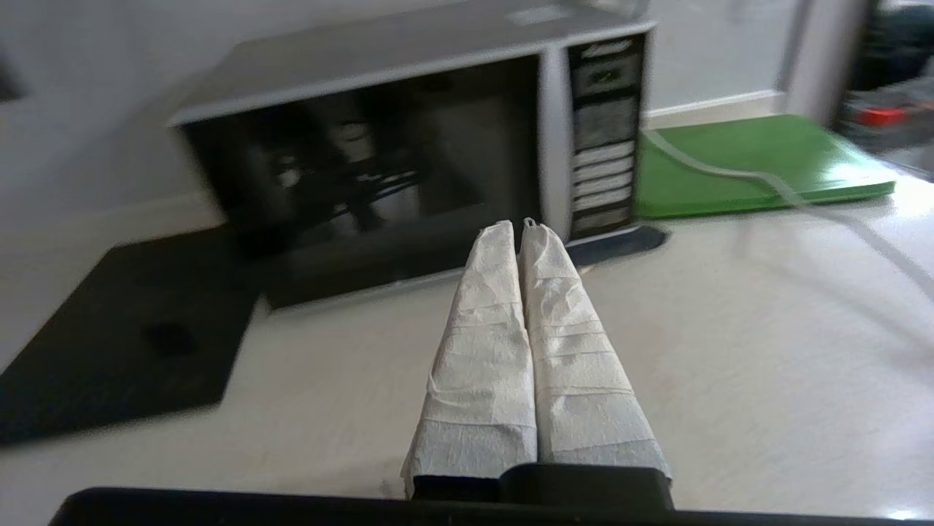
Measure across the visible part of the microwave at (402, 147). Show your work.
Actual span ≈ 47.0 cm
Edge pixels: (207, 185), (643, 101)
Span in the image = √((643 - 207)² + (185 - 101)²) = 444 px
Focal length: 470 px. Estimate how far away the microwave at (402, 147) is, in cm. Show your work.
Distance from the camera = focal length × actual span / span in the image = 470 × 47.0 / 444 = 49.8 cm
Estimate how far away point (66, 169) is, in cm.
82.1
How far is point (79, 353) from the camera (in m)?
0.619
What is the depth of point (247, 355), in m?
0.565
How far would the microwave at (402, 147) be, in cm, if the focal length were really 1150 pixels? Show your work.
Distance from the camera = focal length × actual span / span in the image = 1150 × 47.0 / 444 = 121.7 cm
